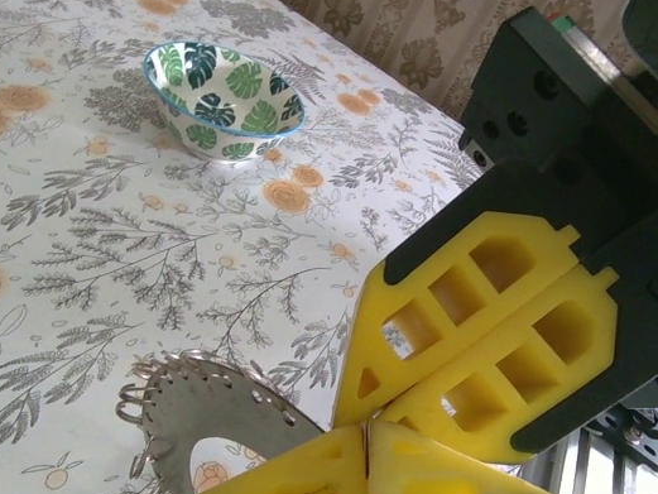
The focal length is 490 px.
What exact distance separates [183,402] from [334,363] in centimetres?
18.1

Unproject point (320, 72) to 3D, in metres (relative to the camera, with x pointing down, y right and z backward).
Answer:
(-0.209, -0.010, -0.603)

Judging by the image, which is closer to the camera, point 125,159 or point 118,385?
point 118,385

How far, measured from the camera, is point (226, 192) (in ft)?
1.270

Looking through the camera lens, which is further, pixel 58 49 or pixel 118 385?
pixel 58 49

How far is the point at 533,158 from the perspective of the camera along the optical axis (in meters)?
0.119

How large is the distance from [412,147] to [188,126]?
0.931ft

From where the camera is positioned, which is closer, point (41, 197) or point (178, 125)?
point (41, 197)

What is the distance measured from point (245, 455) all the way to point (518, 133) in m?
0.207

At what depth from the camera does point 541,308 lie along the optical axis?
0.312ft

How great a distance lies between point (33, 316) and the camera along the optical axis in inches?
10.31

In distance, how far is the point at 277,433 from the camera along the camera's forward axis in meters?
0.121

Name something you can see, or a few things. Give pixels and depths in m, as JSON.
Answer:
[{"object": "leaf-patterned bowl", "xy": [222, 92], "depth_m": 0.439}]

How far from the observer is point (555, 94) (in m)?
0.107

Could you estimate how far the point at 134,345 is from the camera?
0.271m

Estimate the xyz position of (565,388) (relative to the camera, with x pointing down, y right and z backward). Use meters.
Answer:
(0.028, 0.046, -0.092)

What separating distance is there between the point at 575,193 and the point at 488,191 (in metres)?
0.018

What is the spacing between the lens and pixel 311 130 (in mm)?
500
